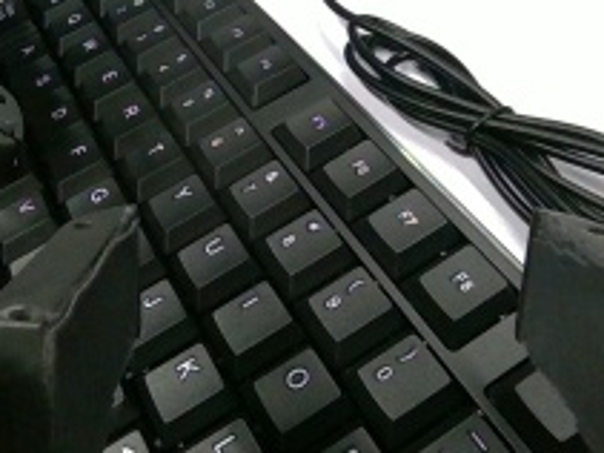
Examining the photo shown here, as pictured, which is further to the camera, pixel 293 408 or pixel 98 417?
pixel 293 408

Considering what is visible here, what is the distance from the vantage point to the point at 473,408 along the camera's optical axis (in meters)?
0.119

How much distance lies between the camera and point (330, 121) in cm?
16.1

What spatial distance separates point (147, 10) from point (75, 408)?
0.535 feet

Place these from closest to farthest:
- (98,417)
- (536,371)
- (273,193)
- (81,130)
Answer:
(98,417) < (536,371) < (273,193) < (81,130)

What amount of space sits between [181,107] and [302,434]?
97 mm

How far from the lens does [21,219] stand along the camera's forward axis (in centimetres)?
16.2

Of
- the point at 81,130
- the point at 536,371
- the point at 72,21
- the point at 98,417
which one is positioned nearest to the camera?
the point at 98,417

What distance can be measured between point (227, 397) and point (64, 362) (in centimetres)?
6.4

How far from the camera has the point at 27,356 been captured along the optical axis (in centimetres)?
6.4

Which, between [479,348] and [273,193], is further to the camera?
[273,193]

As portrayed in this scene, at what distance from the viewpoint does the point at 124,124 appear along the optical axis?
0.174 m

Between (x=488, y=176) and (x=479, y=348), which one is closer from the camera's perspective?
(x=479, y=348)

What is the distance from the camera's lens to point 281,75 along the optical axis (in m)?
0.174

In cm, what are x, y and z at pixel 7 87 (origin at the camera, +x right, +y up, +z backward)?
(-9.8, 4.6, -19.8)

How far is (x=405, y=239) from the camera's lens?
5.43 inches

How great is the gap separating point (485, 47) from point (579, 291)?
0.136 meters

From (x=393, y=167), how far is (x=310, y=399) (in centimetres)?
5.8

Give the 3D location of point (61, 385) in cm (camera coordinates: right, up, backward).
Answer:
(-2.6, -1.7, -6.6)

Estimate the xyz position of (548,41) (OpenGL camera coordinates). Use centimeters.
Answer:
(7.6, 5.8, -19.5)

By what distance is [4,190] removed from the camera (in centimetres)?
16.9

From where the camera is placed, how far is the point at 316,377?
0.126 metres

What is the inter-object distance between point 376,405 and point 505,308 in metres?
0.034
